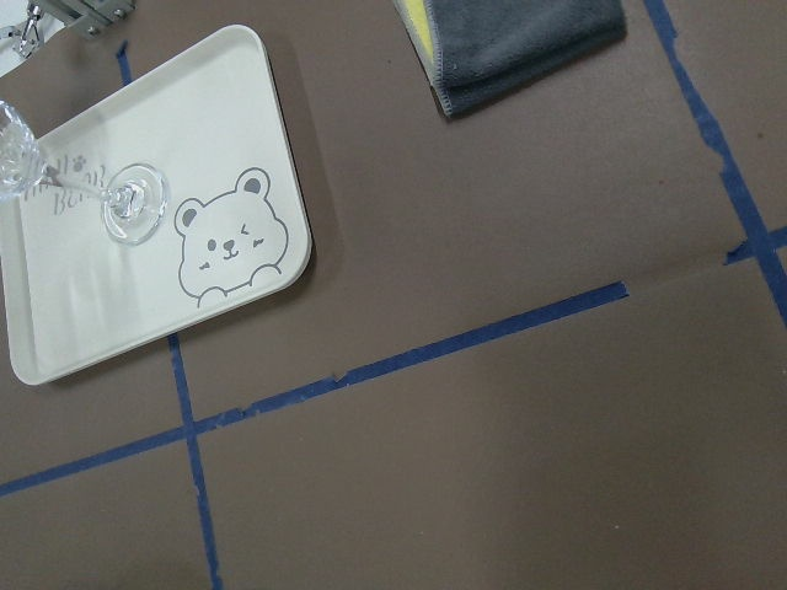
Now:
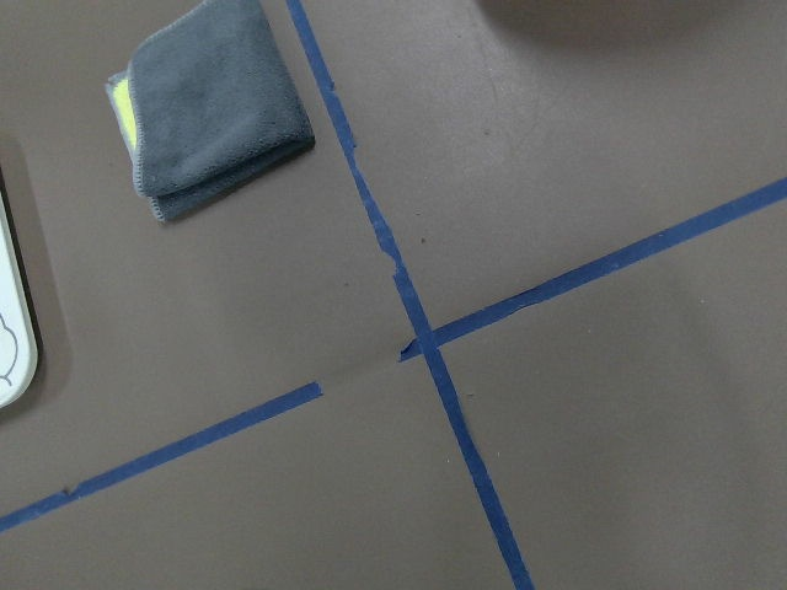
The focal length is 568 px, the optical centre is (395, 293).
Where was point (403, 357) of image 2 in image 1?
[731, 259]
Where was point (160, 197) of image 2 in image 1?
[453, 88]
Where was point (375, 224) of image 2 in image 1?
[699, 118]
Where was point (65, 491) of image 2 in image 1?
[333, 377]
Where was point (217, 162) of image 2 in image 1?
[522, 51]
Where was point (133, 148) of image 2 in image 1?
[424, 40]
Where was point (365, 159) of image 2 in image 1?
[689, 49]
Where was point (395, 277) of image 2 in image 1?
[722, 174]
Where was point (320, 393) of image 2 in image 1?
[625, 294]
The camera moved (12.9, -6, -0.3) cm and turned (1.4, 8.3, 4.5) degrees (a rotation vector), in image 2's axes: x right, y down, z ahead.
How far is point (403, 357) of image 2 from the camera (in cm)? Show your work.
In image 1: (731, 259)
Lens distortion: small
Corrected for the turn = (731, 259) rotated by (-1.4, -8.3, -4.5) degrees = (625, 253)
Parallax in x = 625 - 403 = 222 px
Pixels from centre = 625 - 395 = 230 px
Depth = (focal length · move right - pixels from centre · move ahead) / parallax = (568 · 12.9 - 230 · (-0.3)) / 222 = (7327.2 - (-69)) / 222 = 7396.2 / 222 = 33.3 cm
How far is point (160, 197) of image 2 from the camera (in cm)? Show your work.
In image 1: (453, 88)
Lens distortion: small
Corrected for the turn = (453, 88) rotated by (-1.4, -8.3, -4.5) degrees = (355, 103)
Parallax in x = 355 - 160 = 195 px
Pixels from centre = 355 - 395 = -40 px
Depth = (focal length · move right - pixels from centre · move ahead) / parallax = (568 · 12.9 - (-40) · (-0.3)) / 195 = (7327.2 - 12) / 195 = 7315.2 / 195 = 37.5 cm
